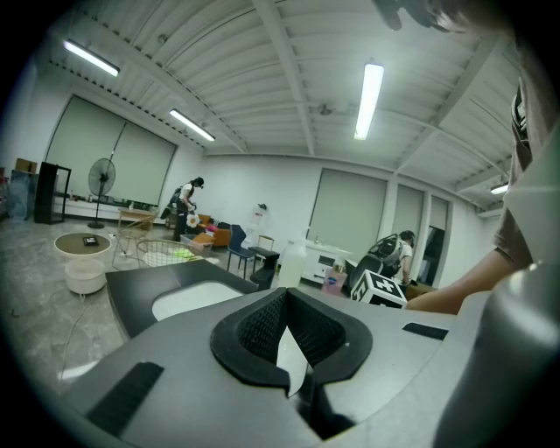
Depth-wise, of the point at (346, 131) and the point at (360, 210), the nearer is the point at (346, 131).
Between the point at (237, 235) and the point at (271, 153), the more distant from the lens is the point at (271, 153).
The point at (249, 178) lies at roughly 3.4 metres from the camera.
The point at (390, 201) sits 2.4 metres from the camera.
The distance from the camera to the point at (255, 230) is 2.9 metres.
